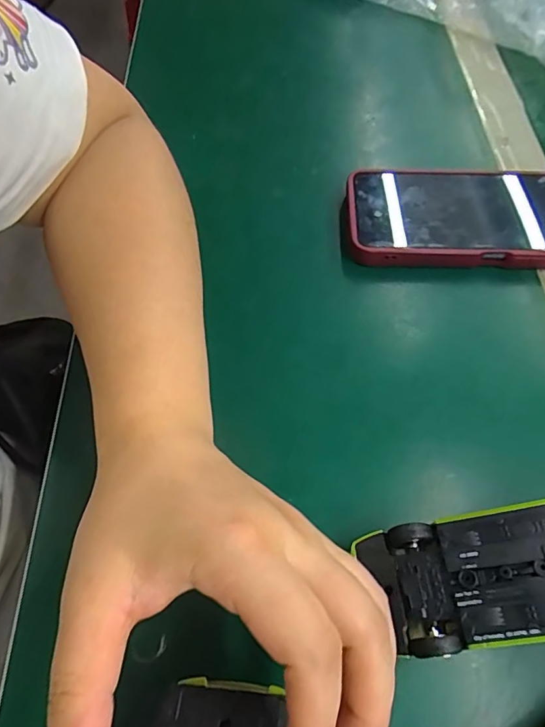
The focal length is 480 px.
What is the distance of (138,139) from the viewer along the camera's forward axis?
0.289 m

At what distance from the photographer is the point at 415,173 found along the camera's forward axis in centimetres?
34.1

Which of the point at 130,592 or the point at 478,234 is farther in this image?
the point at 478,234

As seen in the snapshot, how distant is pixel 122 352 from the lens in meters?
0.216

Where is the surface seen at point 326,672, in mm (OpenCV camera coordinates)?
(15, 87, 129)

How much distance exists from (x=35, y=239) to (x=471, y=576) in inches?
18.70

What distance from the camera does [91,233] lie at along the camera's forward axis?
0.247 m

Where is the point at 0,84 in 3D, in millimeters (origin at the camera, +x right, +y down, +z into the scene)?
(-115, -119, 213)

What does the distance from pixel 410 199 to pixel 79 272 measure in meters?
0.220

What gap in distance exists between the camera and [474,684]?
19.7 cm

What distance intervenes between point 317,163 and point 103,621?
13.32 inches

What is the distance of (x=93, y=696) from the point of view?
133mm

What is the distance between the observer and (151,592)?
0.153 m

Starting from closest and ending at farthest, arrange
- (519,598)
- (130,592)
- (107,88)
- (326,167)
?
1. (130,592)
2. (519,598)
3. (107,88)
4. (326,167)

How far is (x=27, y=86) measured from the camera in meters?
0.222

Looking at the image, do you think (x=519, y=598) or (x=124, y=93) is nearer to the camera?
(x=519, y=598)

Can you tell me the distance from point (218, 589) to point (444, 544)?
10.9cm

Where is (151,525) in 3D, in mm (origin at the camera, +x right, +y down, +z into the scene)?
(-40, 54, 158)

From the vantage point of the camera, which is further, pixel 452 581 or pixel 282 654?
pixel 452 581

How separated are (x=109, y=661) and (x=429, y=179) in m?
0.333

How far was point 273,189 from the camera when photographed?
35.3cm

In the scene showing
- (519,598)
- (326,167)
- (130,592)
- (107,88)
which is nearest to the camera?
(130,592)

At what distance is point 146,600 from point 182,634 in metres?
0.076
